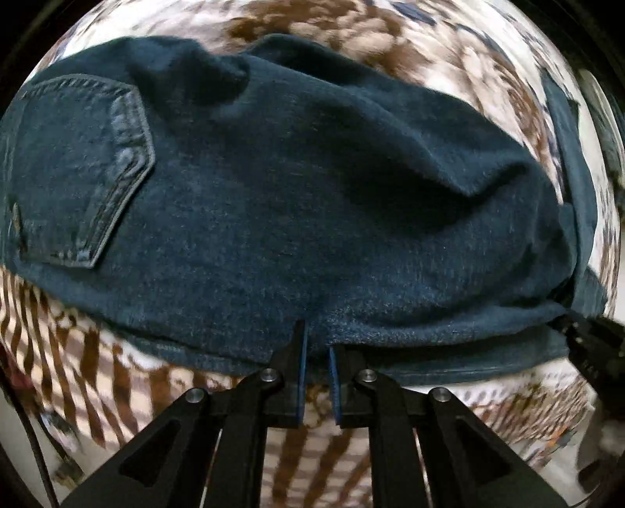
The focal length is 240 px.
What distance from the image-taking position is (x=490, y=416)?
137 mm

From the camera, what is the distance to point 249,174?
13.5cm

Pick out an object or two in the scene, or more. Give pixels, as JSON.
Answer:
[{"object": "jeans", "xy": [293, 188]}]
